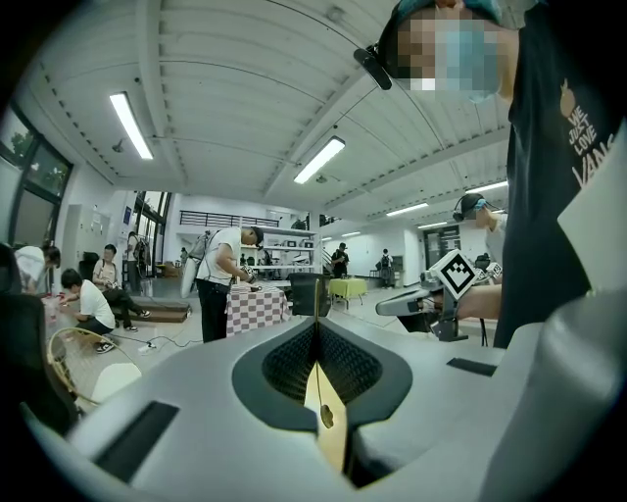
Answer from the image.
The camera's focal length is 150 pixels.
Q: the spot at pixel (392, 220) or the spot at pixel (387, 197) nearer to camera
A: Closer: the spot at pixel (387, 197)
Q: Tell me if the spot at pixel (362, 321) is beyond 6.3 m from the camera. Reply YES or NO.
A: NO
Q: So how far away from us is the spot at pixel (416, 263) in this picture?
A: Its depth is about 5.21 m.
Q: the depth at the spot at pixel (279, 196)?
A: Looks like 3.96 m.
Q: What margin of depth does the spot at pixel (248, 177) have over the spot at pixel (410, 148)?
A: My estimate is 1.00 m.
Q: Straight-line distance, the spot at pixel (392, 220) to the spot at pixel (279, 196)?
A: Around 4.18 m, point to point.
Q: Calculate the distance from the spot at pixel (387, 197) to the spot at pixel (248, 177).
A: My estimate is 3.85 m.
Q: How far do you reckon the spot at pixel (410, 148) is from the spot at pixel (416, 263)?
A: About 4.64 m, straight-line.
